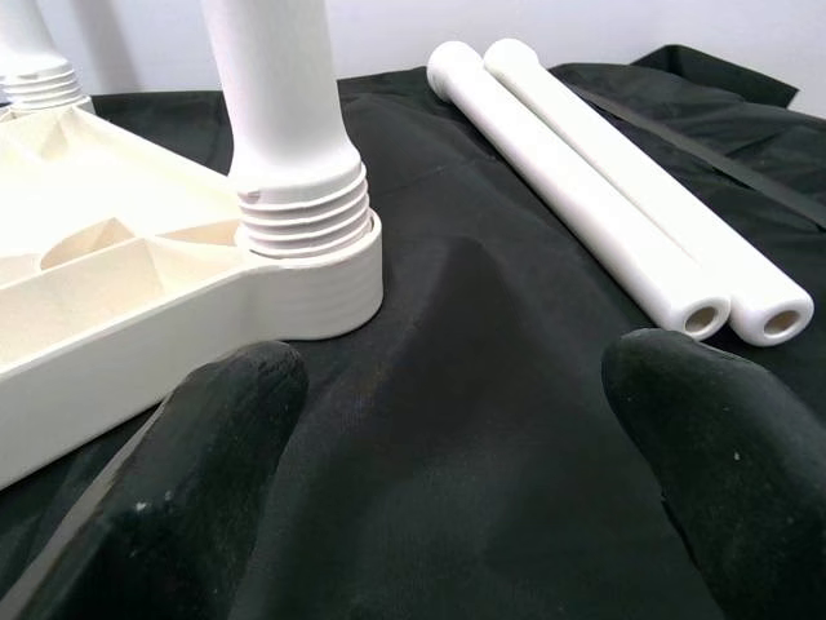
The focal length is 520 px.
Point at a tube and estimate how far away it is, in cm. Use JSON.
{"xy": [654, 271], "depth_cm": 20.0}
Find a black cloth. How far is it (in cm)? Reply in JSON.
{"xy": [462, 477], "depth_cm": 15.1}
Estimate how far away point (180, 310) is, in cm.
16.2
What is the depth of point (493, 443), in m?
0.160
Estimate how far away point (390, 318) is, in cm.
20.8
